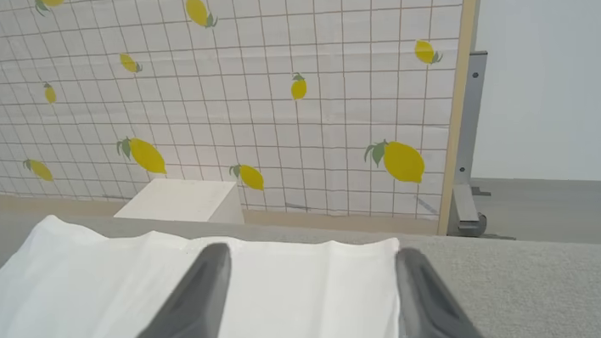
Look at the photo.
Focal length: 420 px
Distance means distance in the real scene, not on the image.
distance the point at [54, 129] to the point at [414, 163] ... 32 in.
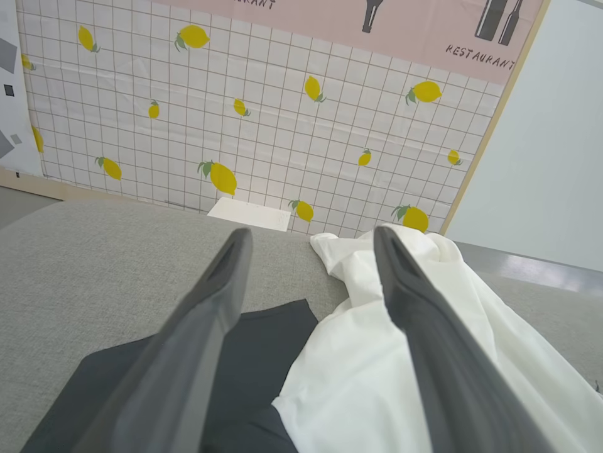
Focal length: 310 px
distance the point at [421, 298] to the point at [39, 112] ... 44 in.
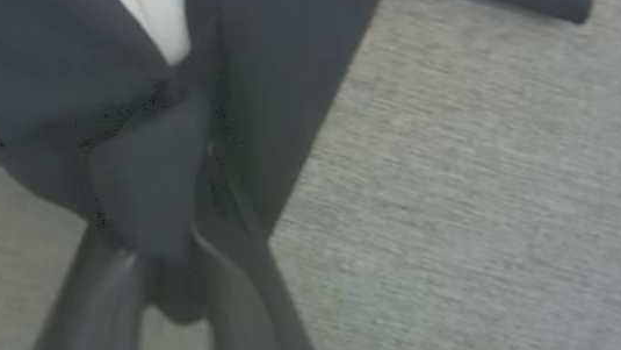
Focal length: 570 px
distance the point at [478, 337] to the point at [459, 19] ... 3 in.
